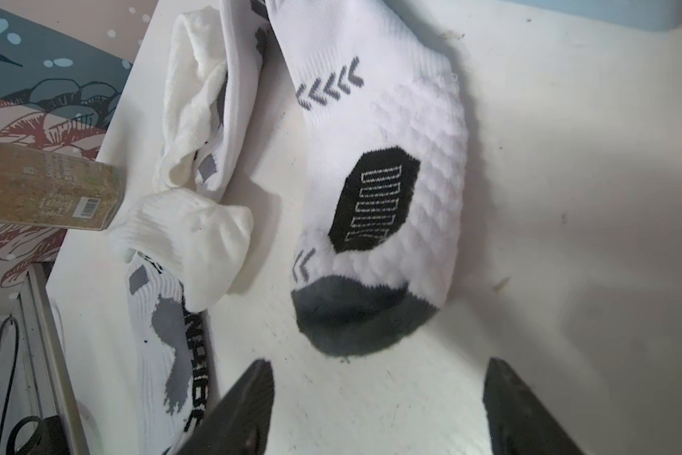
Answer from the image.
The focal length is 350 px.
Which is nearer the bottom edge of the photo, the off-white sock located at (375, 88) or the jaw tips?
the jaw tips
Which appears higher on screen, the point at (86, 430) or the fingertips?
the fingertips
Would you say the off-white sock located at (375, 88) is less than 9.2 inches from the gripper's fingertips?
yes
